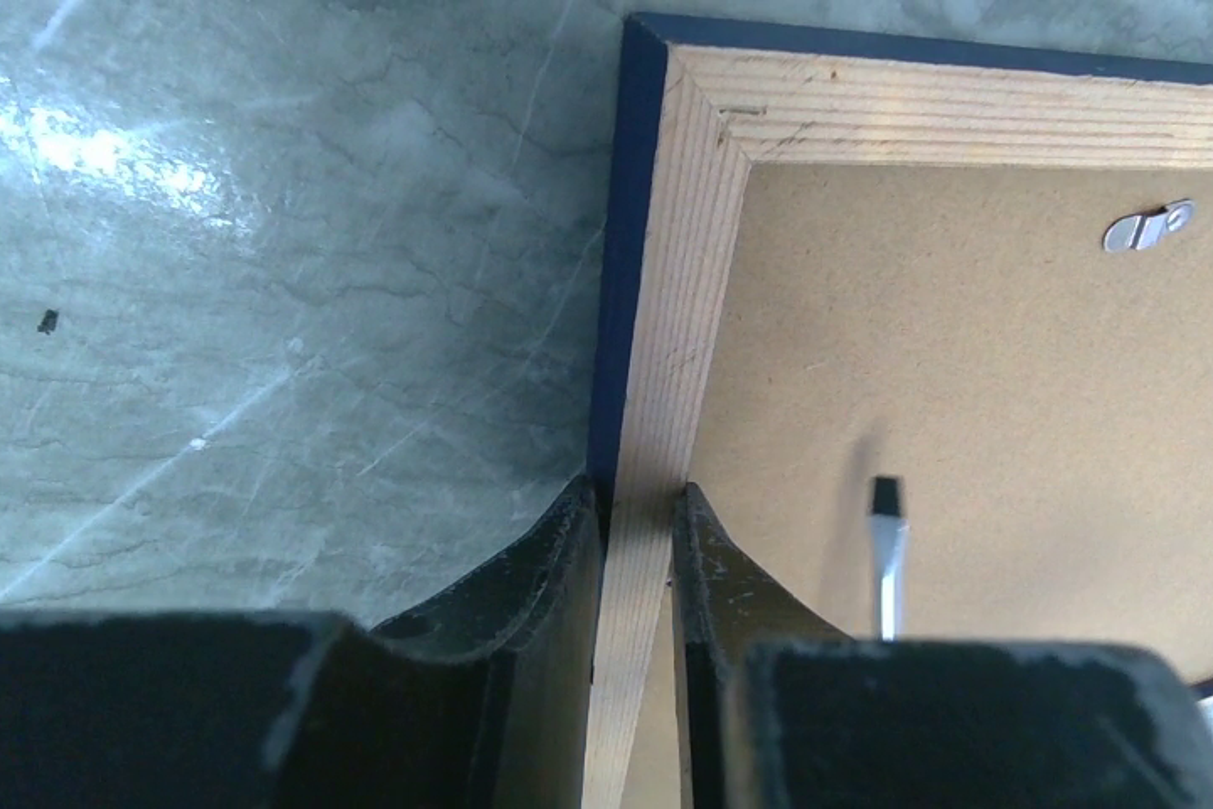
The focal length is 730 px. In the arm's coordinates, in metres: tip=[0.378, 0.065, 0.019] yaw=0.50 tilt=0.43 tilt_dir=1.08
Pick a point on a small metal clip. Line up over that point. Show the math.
Small metal clip: pixel (1141, 228)
Going straight down, the gripper lands at: (640, 494)
Error right in the picture: about 0.112 m
Error up in the picture: about 0.042 m
Picture right, in the arm's axes = (cos(yaw), sin(yaw)) = (cos(0.50), sin(0.50)) = (0.878, 0.479)
Picture up, in the arm's axes = (-sin(yaw), cos(yaw)) = (-0.479, 0.878)
Move = error right * picture right + error up * picture up = 0.112 * (0.878, 0.479) + 0.042 * (-0.479, 0.878) = (0.078, 0.091) m
Target = tip + move = (0.378, 0.065) + (0.078, 0.091) = (0.456, 0.156) m
Length of the move = sqrt(0.078^2 + 0.091^2) = 0.120 m
Lined up before the move (within 0.02 m)? 0.120 >= 0.02, so no
